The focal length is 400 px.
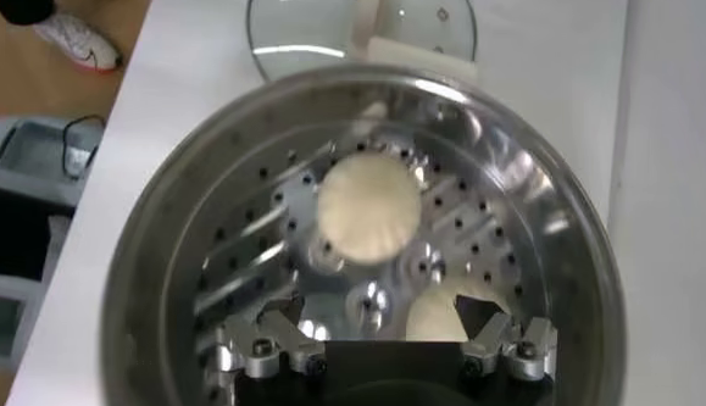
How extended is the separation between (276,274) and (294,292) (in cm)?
1.8

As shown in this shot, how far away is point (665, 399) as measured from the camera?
1.434ft

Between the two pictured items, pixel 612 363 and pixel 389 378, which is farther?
pixel 612 363

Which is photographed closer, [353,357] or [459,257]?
[353,357]

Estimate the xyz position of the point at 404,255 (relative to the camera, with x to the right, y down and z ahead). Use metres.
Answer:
(0.039, 0.039, 0.300)

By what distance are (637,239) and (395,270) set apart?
14.18 inches

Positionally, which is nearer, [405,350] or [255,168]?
[405,350]

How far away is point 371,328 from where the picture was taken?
28.9 centimetres

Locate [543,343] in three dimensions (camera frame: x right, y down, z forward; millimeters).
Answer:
(74, 54, 151)

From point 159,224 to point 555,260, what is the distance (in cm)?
26.5

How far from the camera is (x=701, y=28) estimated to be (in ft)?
1.79

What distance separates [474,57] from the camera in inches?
19.81

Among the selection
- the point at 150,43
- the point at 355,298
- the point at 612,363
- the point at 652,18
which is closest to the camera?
the point at 612,363

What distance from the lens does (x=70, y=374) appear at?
0.40 m

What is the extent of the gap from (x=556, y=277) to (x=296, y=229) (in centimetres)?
19.1

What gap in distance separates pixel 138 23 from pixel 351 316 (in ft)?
4.48

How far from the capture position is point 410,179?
275 mm

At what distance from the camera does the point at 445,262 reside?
0.986 ft

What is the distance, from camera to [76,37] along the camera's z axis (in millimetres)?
1179

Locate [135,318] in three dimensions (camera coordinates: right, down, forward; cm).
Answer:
(-12.8, 6.8, 23.6)

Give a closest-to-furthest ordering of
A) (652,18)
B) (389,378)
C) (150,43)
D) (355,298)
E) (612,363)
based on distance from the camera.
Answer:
(389,378)
(612,363)
(355,298)
(150,43)
(652,18)

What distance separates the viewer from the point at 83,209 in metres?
0.43

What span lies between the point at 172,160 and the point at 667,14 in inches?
26.34
